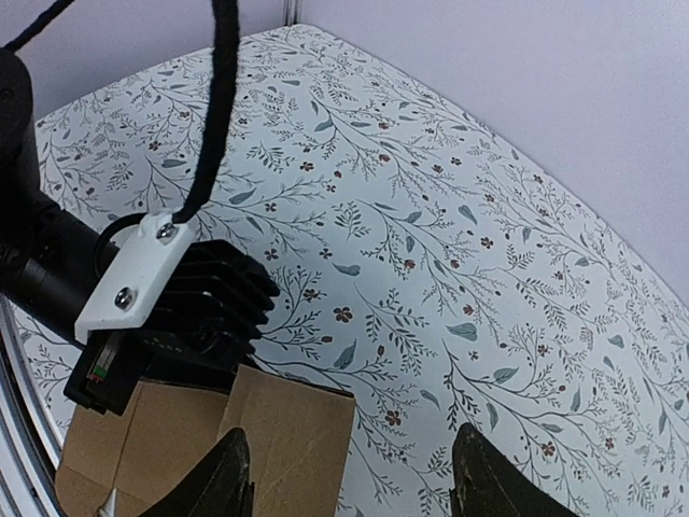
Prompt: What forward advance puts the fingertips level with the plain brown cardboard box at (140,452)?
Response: 82 mm

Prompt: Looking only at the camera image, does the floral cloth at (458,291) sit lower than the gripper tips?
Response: no

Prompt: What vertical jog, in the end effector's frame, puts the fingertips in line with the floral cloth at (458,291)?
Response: 102 mm down

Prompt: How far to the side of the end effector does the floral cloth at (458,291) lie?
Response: 117 mm right

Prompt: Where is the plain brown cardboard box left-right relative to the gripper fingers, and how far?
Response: 162 mm left

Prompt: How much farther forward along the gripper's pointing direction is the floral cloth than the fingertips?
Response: 259 mm

